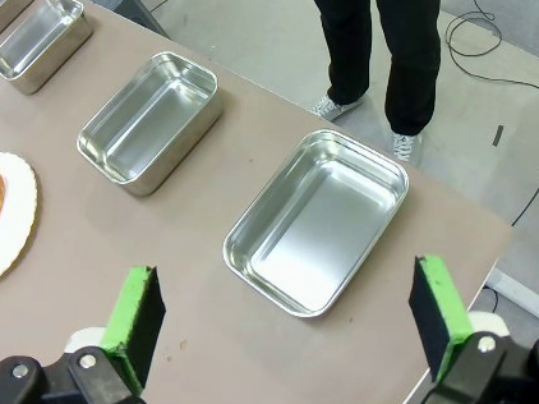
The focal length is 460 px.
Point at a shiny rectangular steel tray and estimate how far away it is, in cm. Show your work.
Position in the image: (308, 232)
Endpoints: (268, 183), (365, 255)
Size in the image = √((365 - 268)² + (255 - 183)²) = 121 px
Actual size ≈ 13.0 cm
Depth = focal length · actual size / size in the image = 460 · 13.0 / 121 = 49.4 cm
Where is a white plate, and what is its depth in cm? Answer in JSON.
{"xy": [13, 226], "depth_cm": 58.3}
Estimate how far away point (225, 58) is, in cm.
194.2
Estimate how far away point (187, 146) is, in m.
0.576
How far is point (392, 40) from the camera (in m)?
1.117
